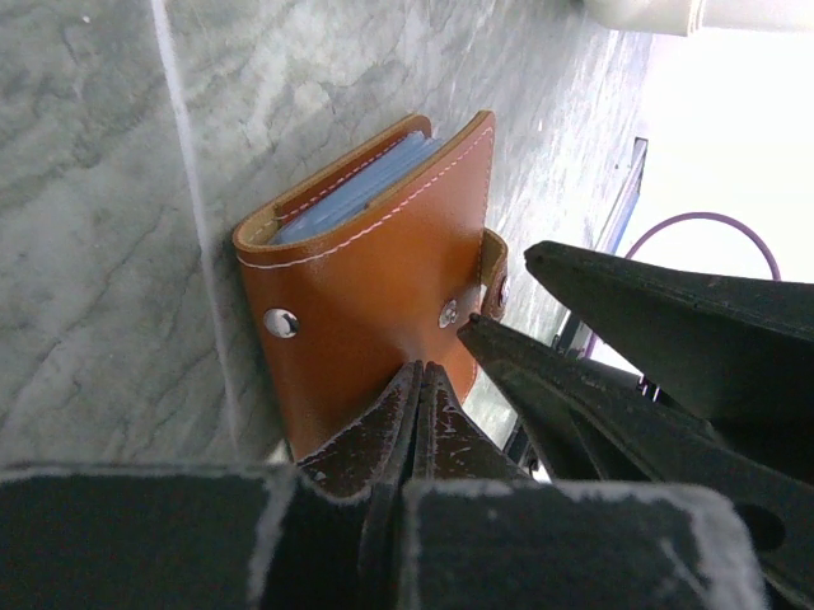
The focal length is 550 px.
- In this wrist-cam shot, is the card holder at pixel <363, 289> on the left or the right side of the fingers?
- Looks like left.
